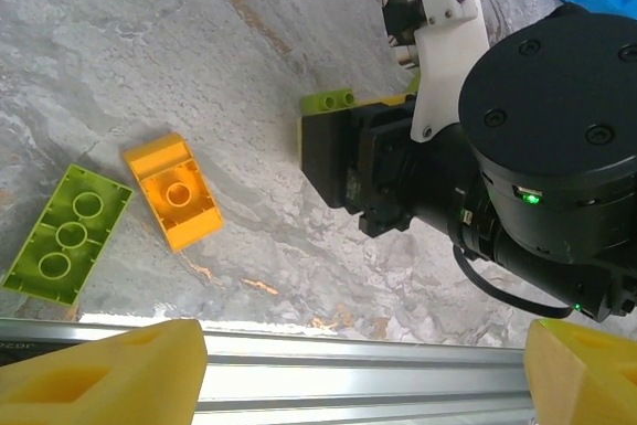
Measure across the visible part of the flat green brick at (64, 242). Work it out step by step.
Real span ≈ 6.4 cm
Endpoints: (36, 297), (100, 174)
Span in pixels = √((100 - 36)² + (297 - 174)²) = 139 px
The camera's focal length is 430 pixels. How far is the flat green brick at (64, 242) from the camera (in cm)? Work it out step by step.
Distance = focal length · real span / span in pixels = 430 · 6.4 / 139 = 19.8 cm
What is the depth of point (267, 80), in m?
0.285
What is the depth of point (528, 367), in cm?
9.2
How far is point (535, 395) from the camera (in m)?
0.088
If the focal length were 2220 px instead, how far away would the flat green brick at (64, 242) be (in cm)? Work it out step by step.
Distance = focal length · real span / span in pixels = 2220 · 6.4 / 139 = 102.2 cm
